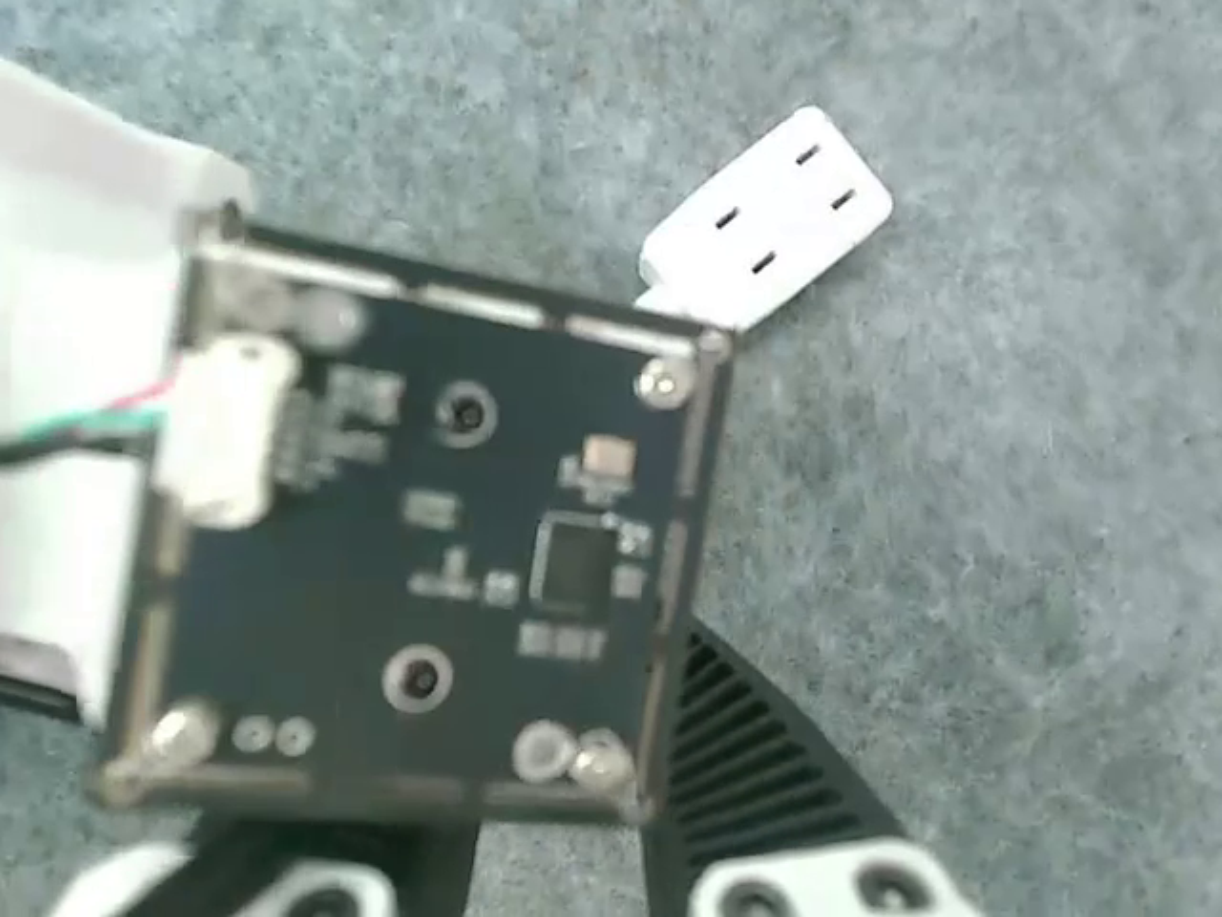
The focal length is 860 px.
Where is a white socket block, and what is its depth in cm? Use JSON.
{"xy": [764, 218], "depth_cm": 18.9}
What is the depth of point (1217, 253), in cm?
21.1
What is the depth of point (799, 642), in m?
0.20
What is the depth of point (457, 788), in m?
0.07
